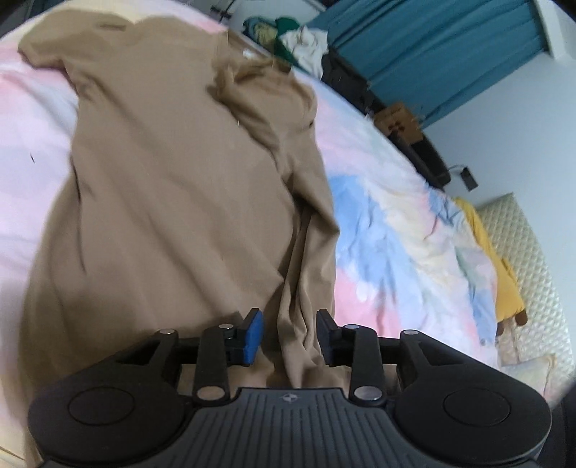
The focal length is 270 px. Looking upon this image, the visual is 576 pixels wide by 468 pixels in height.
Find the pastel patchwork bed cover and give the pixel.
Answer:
(396, 223)

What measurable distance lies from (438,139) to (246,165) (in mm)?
2288

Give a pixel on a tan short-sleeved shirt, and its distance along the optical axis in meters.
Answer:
(173, 187), 0.191 meters

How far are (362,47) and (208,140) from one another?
1.92m

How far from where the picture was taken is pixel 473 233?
1271 mm

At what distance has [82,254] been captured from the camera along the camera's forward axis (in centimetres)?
12.5

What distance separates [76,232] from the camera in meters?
0.13

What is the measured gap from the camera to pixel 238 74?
35.1 centimetres

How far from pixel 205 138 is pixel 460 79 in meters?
2.38

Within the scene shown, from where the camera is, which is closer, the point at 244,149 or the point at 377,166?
the point at 244,149

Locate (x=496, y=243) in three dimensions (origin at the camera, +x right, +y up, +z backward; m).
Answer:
(1.294, 0.022, -1.313)

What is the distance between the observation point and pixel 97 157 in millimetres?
154

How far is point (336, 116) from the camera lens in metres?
0.61

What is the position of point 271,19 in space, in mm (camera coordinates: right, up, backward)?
(-109, 1518, -1319)

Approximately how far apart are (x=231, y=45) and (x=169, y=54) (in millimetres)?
199

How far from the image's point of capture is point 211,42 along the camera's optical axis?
0.35m

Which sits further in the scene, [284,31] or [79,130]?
[284,31]

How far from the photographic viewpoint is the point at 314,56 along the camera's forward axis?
3.766 feet

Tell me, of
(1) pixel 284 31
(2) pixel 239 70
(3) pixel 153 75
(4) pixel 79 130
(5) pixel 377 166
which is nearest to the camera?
(4) pixel 79 130
